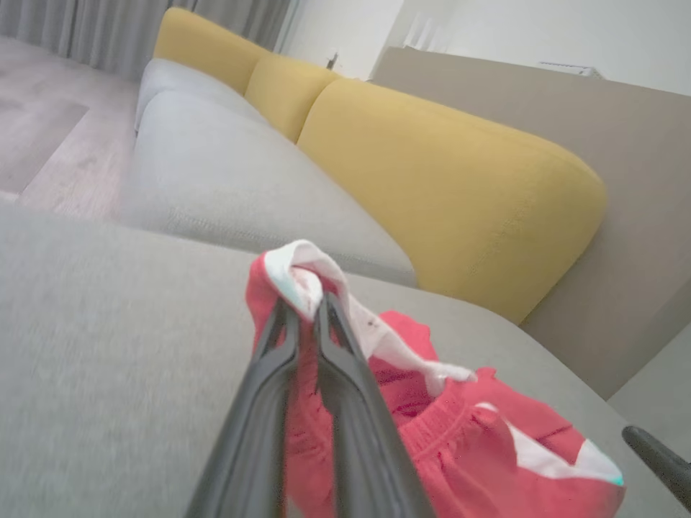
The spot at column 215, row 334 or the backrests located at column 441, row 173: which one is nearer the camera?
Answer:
the spot at column 215, row 334
